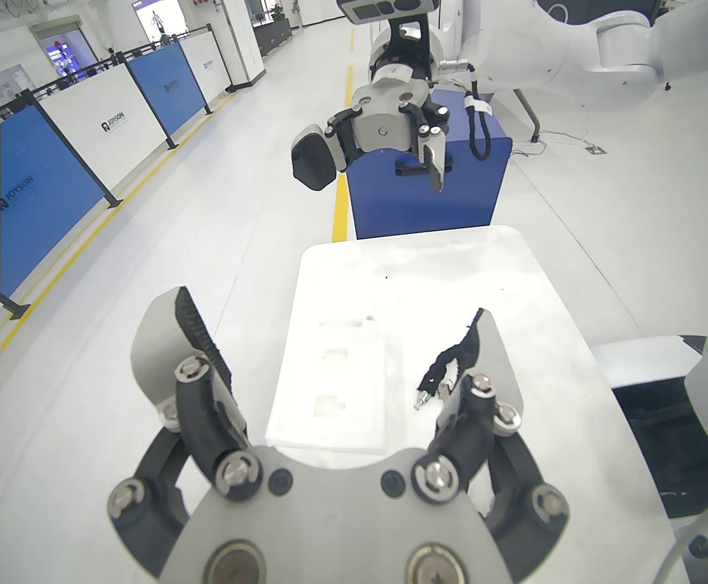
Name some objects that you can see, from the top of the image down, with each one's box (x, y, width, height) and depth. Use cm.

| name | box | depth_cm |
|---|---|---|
| white partition panel | [299, 0, 45, 25] | 551.5 |
| green potted plant | [272, 4, 13, 18] | 535.5 |
| white partition panel | [180, 31, 51, 72] | 420.4 |
| blue partition panel | [128, 43, 78, 91] | 347.9 |
| white partition panel | [40, 65, 126, 124] | 267.0 |

